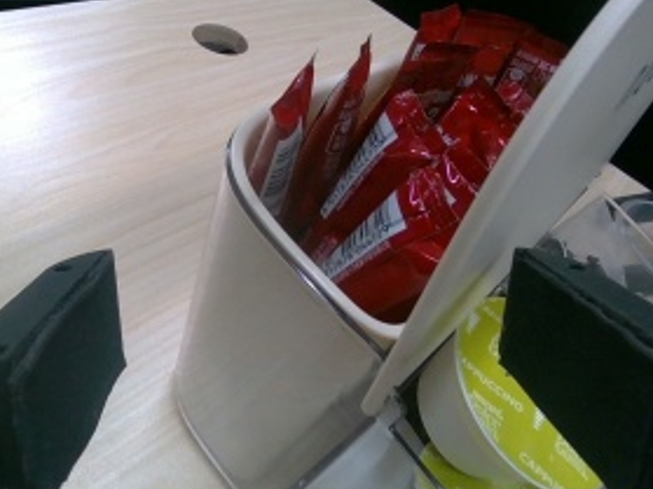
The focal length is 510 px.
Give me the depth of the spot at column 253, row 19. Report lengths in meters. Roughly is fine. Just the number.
0.47
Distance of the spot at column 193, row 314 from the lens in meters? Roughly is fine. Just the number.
0.17
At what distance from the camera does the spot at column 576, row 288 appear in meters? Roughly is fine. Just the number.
0.08
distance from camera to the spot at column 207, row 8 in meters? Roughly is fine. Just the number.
0.46
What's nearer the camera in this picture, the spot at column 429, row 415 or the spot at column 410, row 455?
spot at column 410, row 455
